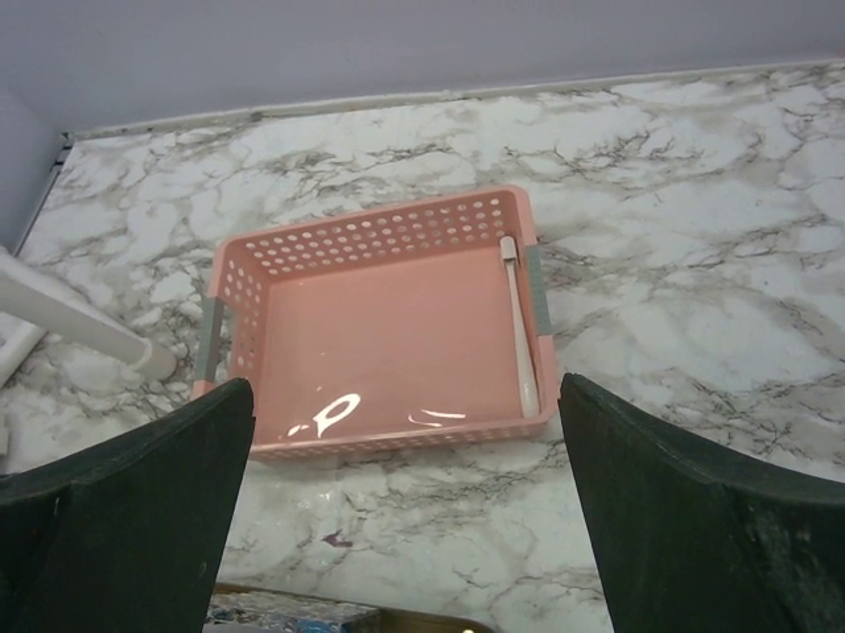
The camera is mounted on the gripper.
Give me the fingertip distance to the handle at column 213, row 306. (in cm) 36.7
Give me the fingertip distance to the basket at column 374, row 342. (in cm) 35.8
Give me the fingertip distance to the white toothbrush at column 530, row 401. (in cm) 30.9
